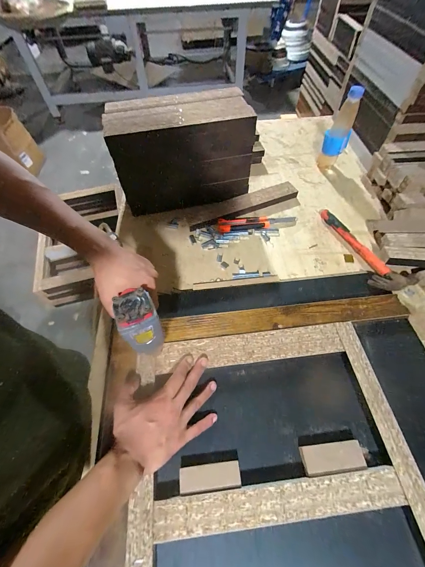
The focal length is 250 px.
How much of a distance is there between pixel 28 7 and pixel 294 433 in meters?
3.014

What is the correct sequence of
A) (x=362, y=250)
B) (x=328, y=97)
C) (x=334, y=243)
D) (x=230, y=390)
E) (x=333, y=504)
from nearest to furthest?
1. (x=333, y=504)
2. (x=230, y=390)
3. (x=362, y=250)
4. (x=334, y=243)
5. (x=328, y=97)

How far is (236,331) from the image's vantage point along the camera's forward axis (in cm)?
43.4

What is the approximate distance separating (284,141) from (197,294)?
2.288ft

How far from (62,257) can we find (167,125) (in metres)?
0.807

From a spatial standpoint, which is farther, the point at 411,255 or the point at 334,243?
the point at 334,243

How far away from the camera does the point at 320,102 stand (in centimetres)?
210.3

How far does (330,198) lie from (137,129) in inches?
20.35

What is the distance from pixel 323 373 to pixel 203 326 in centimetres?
21.2

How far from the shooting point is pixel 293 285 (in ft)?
1.662

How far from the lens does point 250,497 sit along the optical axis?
1.007 feet

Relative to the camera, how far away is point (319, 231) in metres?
0.619

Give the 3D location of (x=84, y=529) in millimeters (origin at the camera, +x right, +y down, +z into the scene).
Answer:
(-122, 234, 232)

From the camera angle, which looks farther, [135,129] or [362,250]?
[362,250]

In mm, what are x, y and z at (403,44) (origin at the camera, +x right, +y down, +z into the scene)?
(545, -682, 713)

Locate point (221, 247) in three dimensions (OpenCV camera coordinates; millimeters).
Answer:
(21, -85, 586)

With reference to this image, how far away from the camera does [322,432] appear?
0.366 m

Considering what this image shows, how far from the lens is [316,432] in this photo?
36.7cm

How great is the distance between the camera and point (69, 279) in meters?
0.938

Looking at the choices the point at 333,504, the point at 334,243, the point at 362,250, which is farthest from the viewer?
the point at 334,243

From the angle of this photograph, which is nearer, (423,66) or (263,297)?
(263,297)

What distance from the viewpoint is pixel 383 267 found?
1.688 ft
